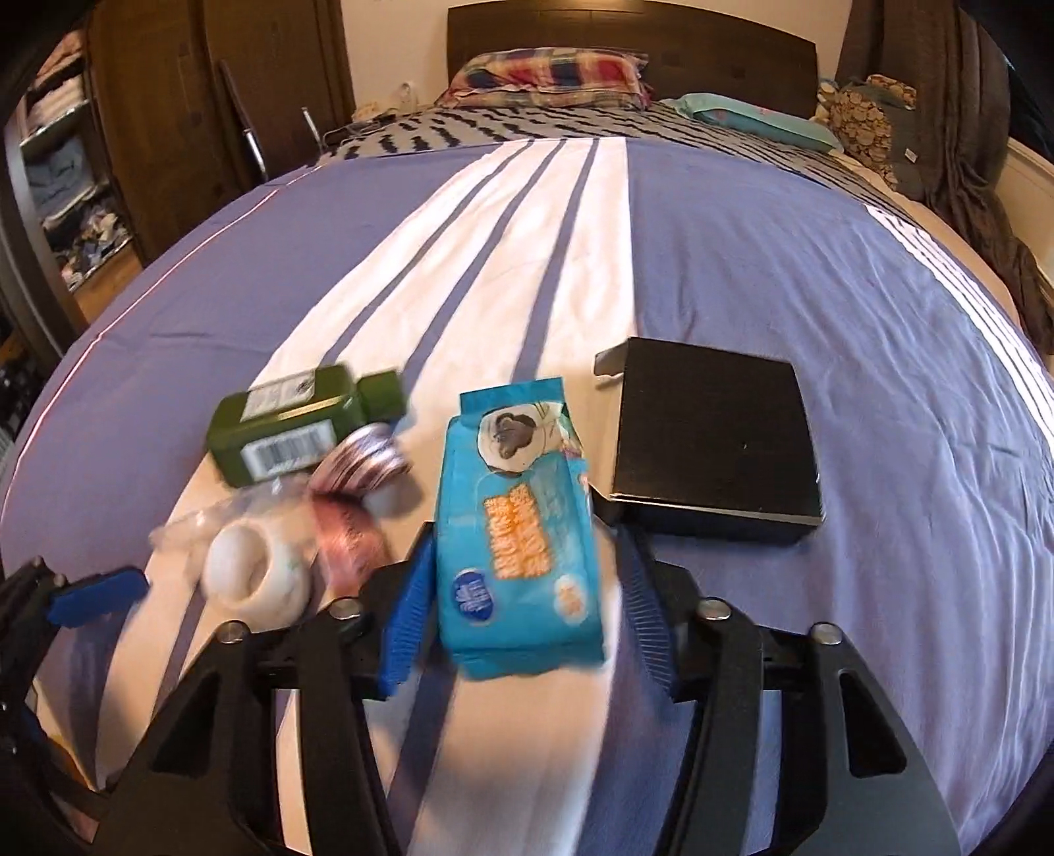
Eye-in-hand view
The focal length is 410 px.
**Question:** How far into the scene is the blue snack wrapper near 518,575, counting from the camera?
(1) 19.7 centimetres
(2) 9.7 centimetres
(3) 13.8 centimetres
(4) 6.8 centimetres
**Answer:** (2)

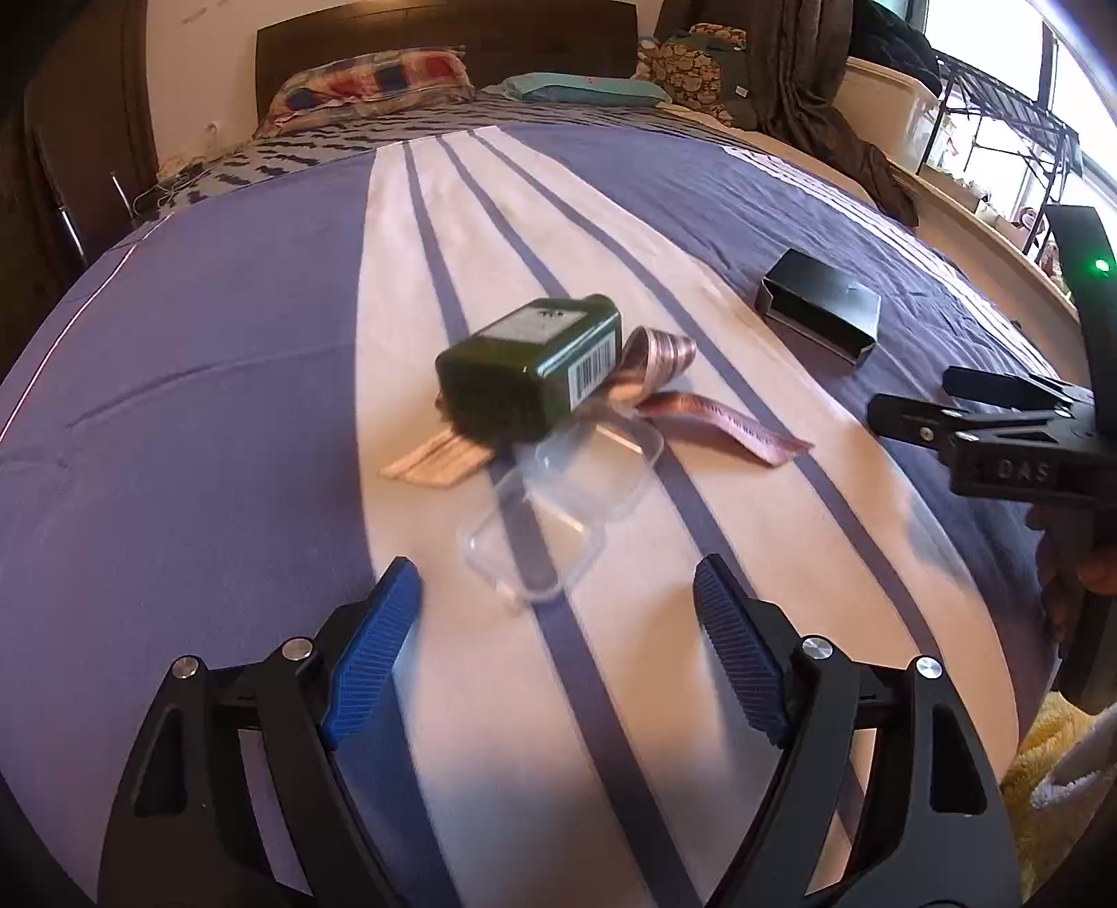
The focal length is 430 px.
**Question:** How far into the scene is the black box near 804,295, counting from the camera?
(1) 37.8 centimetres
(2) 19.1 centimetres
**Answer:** (2)

